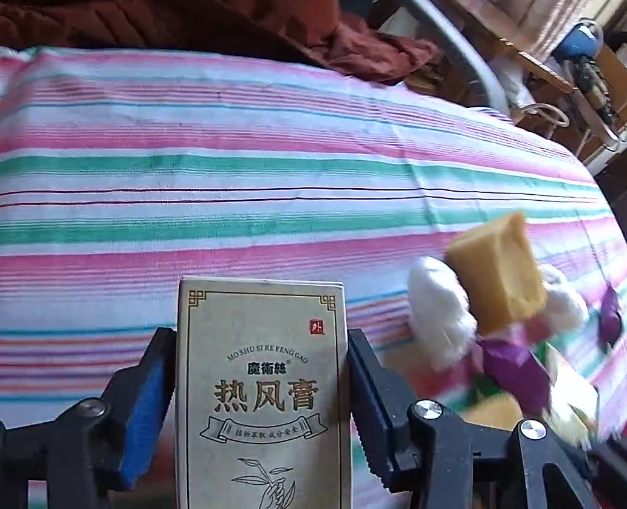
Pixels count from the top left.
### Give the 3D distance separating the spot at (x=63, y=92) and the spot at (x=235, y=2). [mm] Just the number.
217

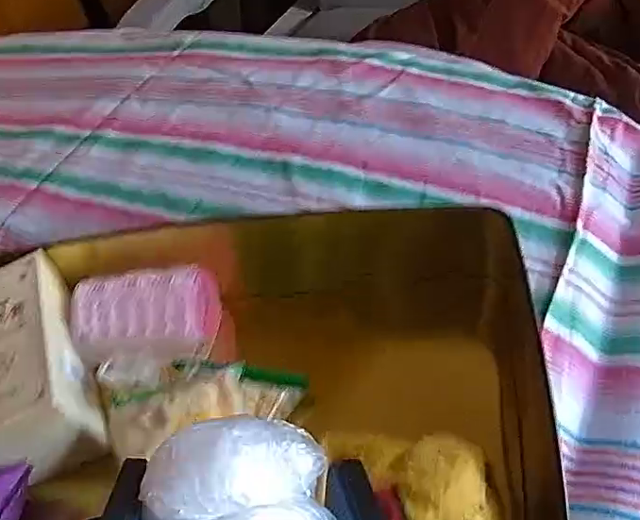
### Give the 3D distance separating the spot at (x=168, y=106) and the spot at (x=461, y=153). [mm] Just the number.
224

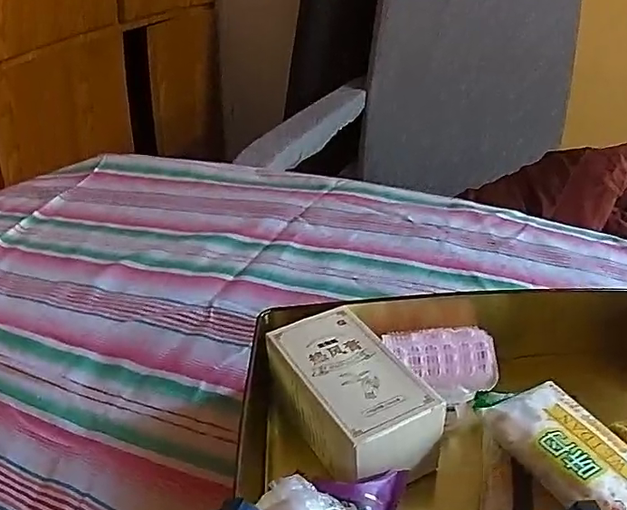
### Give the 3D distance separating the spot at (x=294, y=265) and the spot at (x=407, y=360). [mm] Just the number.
179

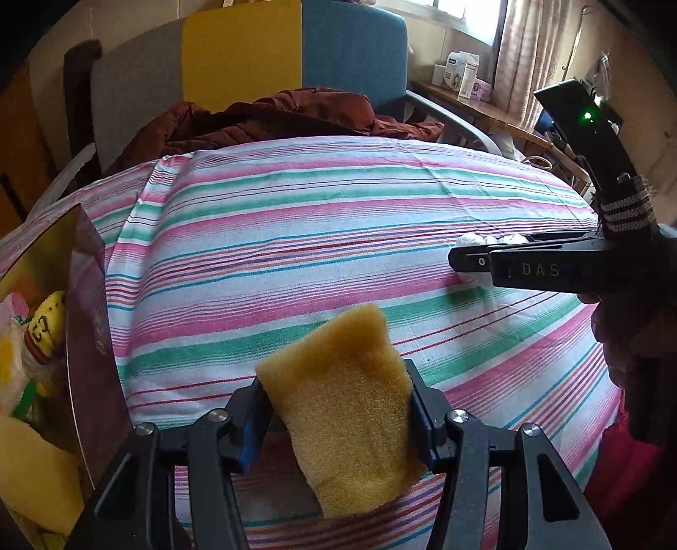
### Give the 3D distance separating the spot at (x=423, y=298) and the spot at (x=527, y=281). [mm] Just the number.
82

